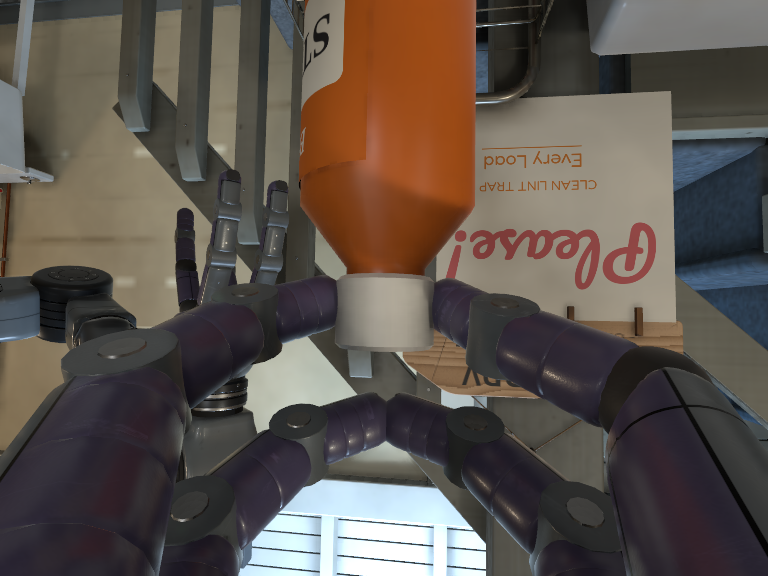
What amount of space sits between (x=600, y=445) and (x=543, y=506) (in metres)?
0.57

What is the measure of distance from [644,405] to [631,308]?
1.919 ft

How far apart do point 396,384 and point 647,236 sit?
1.448 feet

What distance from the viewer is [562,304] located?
58.2 centimetres

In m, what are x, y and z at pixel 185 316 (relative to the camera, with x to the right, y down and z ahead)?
(-0.050, 0.007, 0.102)

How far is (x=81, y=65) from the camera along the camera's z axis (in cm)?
183.6

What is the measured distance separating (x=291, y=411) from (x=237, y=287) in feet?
0.15

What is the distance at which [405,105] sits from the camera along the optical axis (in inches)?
4.48

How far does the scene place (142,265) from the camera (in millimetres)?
1739

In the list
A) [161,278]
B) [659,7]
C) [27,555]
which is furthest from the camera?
[161,278]

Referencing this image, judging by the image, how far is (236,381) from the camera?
41.5cm

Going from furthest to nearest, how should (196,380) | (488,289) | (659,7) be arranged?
(488,289)
(659,7)
(196,380)

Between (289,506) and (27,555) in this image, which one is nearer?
(27,555)

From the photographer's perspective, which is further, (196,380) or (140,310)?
(140,310)

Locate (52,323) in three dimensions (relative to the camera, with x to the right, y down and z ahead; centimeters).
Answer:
(-50.3, 5.4, 61.5)

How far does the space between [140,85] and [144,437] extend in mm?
901

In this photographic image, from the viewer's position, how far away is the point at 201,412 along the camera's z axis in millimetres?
401

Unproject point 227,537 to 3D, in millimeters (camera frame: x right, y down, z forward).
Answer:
(-38, 61, 99)

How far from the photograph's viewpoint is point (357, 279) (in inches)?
4.96

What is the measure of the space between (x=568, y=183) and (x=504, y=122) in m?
0.13

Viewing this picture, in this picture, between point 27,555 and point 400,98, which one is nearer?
point 27,555

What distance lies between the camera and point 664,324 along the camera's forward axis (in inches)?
22.22

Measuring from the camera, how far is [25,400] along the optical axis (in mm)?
1782
